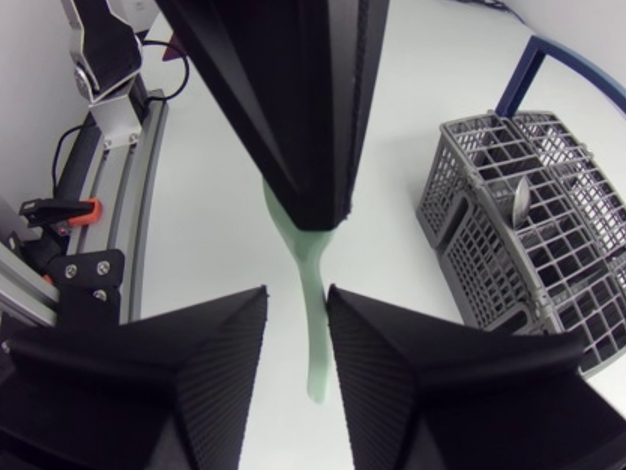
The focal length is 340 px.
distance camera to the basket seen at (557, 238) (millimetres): 191
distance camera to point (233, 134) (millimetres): 424
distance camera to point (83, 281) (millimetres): 260
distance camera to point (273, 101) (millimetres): 72
